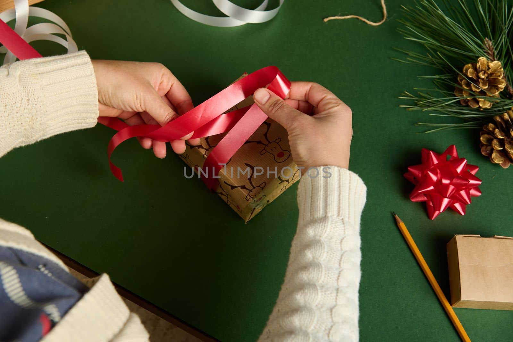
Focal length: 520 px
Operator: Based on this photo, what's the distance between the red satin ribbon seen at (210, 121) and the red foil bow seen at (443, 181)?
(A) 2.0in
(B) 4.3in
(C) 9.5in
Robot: C
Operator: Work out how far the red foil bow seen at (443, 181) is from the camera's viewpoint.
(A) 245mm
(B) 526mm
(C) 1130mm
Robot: B
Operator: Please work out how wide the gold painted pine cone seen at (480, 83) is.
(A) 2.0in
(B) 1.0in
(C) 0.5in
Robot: A
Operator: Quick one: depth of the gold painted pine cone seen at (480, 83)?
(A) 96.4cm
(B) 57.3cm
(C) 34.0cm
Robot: B
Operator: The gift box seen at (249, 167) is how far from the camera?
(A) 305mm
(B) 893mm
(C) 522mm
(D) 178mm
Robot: C
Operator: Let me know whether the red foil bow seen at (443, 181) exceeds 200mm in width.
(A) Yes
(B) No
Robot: B
